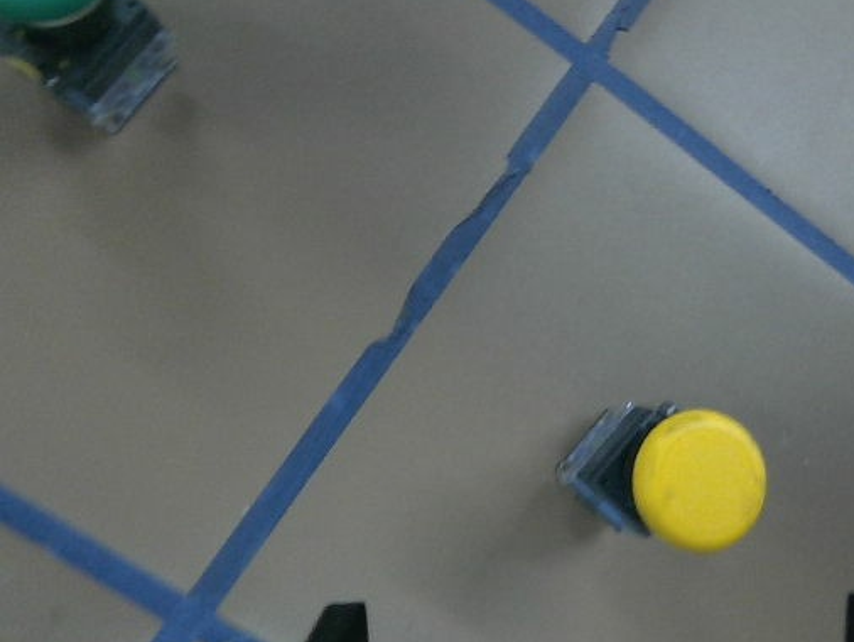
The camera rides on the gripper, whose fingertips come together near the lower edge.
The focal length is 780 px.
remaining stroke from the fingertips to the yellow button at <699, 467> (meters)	0.054
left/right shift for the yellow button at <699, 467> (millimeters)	right 30
